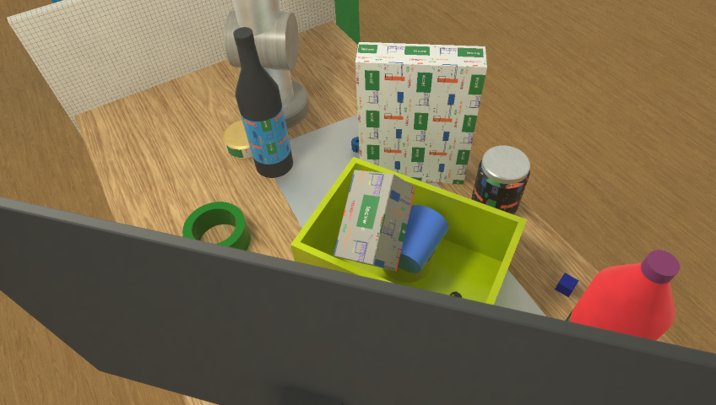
**Question:** Estimate the real-world distance between the jar near (501, 178) and the cup near (421, 238).
[A] 63.2 cm
[B] 10.0 cm
[C] 34.2 cm
[D] 18.5 cm
**Answer:** D

**Question:** How far is the box near (375, 219) located from pixel (599, 149)?
[A] 312.3 cm
[B] 179.1 cm
[C] 102.7 cm
**Answer:** B

**Question:** For this image, determine the depth of pixel (508, 291).
[A] 46.2 cm
[B] 82.9 cm
**Answer:** B

**Question:** Let me know whether the cup near (421, 238) is farther from the camera than 100 cm.
[A] No
[B] Yes
**Answer:** A

**Question:** Which is nearer to us in this shot, the box near (375, 219) or the jar near (501, 178)?
[A] the box
[B] the jar
**Answer:** A

**Question:** From where the camera is, is pixel (599, 149) the more distant one compared to pixel (176, 284)?
[A] Yes
[B] No
**Answer:** A

